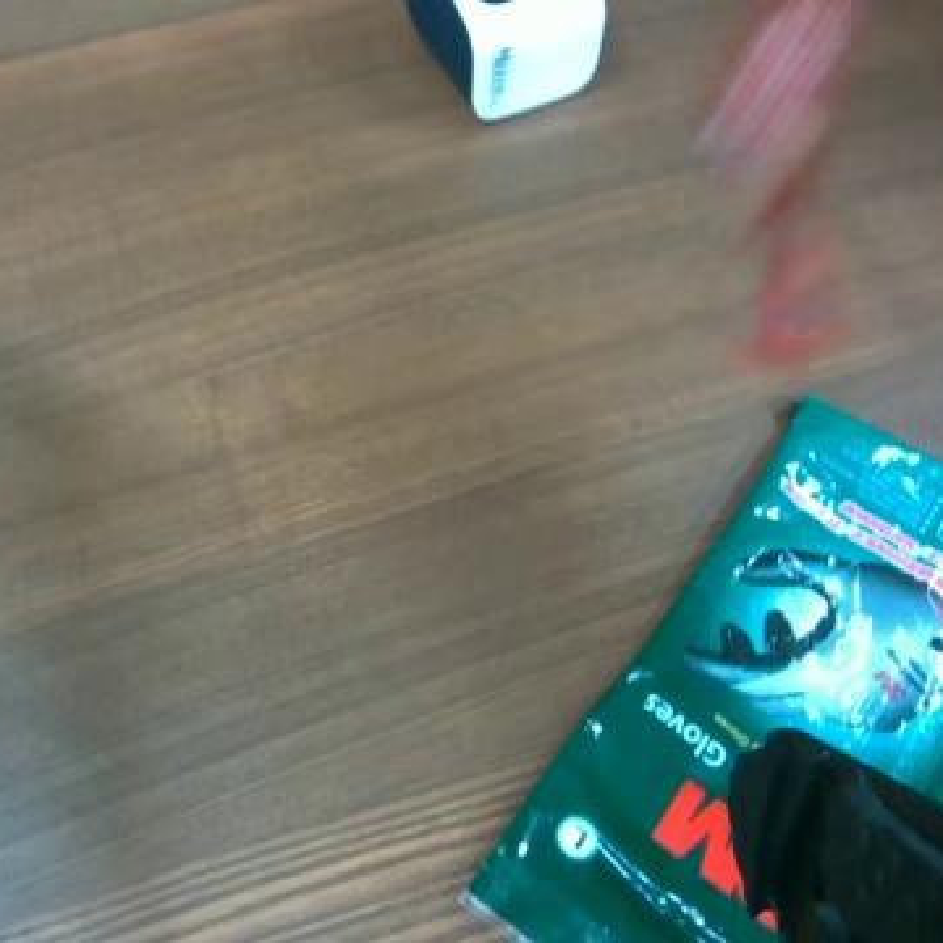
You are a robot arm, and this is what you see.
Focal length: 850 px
Q: Figure out the distance from the fingertips to the green foil pouch. [centimetres] Number only.
A: 34.8
